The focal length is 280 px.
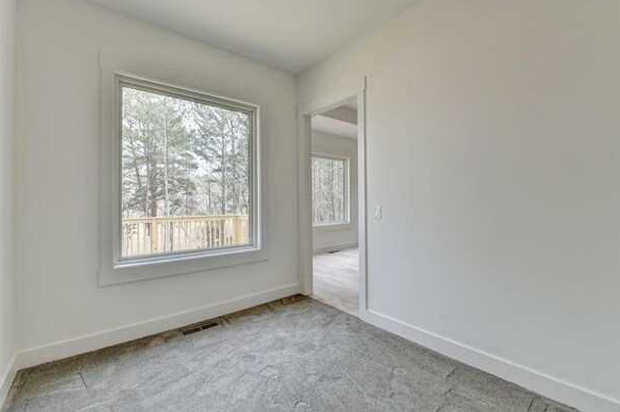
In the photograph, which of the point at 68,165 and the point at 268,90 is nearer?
the point at 68,165

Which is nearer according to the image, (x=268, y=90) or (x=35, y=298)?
(x=35, y=298)

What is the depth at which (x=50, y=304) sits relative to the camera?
2.11 meters

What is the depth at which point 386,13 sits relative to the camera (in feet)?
7.82

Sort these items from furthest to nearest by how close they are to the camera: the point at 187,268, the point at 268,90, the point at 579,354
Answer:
the point at 268,90, the point at 187,268, the point at 579,354

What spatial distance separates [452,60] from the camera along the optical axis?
6.72 ft

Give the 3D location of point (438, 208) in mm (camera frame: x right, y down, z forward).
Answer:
(990, 15, 2143)

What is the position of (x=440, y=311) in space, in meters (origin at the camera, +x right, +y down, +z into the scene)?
(1.01, 0.81, 2.14)

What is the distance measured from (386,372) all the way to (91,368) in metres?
2.04

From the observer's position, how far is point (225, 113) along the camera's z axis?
3.12m

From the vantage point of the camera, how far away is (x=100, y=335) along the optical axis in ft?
7.49

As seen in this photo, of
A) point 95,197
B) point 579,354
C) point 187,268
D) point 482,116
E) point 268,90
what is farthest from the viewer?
point 268,90

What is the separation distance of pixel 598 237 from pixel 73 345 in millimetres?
3497

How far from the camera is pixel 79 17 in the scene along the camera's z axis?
2223mm

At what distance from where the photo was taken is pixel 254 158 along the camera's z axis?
3.26m

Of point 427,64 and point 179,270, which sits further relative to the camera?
point 179,270

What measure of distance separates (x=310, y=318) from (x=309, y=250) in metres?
0.93

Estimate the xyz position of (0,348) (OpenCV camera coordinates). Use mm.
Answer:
(-1828, 841, 1713)

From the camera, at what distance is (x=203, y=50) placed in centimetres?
285

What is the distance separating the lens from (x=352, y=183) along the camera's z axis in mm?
7073

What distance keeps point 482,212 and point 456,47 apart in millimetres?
1207

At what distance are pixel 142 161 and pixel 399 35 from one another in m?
2.52

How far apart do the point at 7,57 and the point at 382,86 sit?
2.67 m
